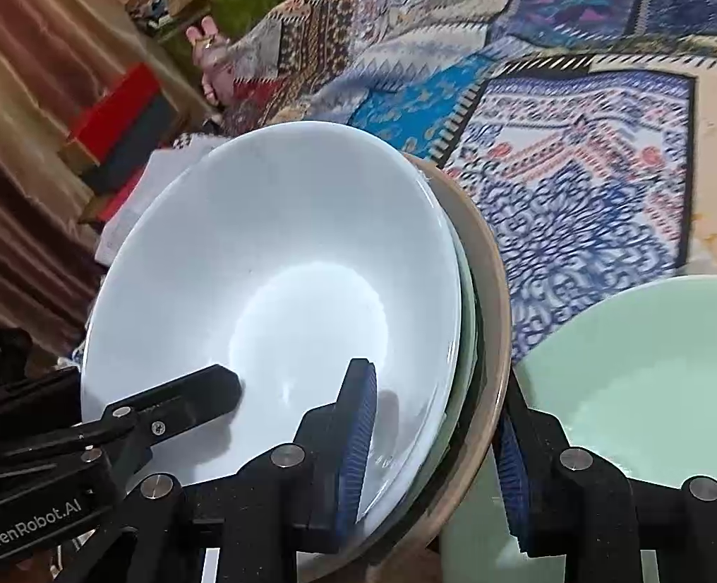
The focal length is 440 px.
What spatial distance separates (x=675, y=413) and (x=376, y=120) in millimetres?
320

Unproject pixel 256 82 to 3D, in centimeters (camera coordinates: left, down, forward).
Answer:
(24.3, -46.2, 88.7)

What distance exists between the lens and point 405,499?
0.09 meters

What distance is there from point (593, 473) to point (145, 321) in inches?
6.47

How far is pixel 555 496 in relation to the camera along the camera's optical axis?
0.07m

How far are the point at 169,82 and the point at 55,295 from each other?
3.012 ft

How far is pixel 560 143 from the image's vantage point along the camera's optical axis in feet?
0.83

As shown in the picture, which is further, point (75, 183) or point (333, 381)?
point (75, 183)

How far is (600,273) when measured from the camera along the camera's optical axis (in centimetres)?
18.8

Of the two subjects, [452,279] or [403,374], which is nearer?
[452,279]

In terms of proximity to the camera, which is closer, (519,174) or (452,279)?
(452,279)

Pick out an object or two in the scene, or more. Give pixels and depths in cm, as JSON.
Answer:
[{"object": "tan plate", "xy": [495, 310], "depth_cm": 9.9}, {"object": "white bowl", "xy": [283, 282], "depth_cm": 17.4}]

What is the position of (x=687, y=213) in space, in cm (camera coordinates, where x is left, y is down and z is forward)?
(-16.7, -3.9, 17.5)

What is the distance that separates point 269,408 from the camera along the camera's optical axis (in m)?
0.16

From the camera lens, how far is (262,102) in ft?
2.81

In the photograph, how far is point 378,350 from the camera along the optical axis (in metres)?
0.14

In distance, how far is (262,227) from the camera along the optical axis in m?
0.17
